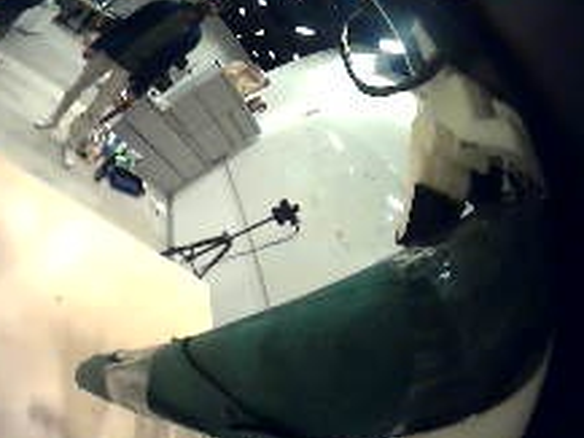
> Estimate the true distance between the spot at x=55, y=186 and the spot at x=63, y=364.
Around 48.6 in, point to point.
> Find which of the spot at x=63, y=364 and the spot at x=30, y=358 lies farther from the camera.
Farther: the spot at x=63, y=364
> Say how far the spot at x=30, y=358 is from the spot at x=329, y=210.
That's roughly 55.3 in.
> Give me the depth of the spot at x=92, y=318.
It's roughly 8.5 in from the lens.
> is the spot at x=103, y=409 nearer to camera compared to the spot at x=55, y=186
Yes.
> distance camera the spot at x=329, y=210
The depth is 52.2 in.
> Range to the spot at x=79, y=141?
37.7 in.
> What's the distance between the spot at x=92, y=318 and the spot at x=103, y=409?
Somewhere around 7.3 in.
